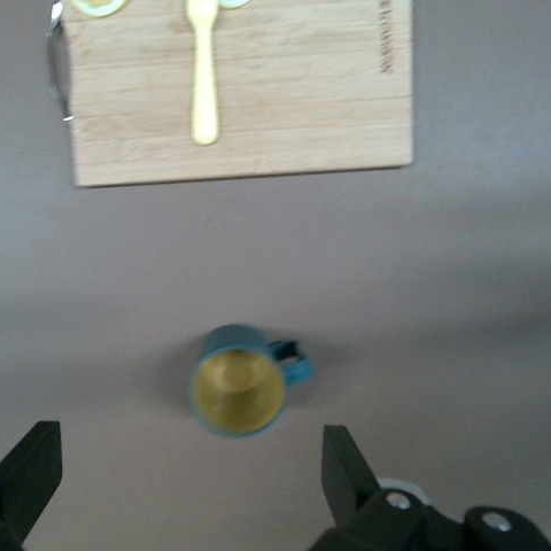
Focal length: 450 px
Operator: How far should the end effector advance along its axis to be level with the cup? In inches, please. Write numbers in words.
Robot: eleven inches
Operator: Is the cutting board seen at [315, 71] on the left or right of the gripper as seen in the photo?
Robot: right
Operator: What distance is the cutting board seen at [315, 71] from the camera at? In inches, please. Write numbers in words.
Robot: seventeen inches
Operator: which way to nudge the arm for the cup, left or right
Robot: right
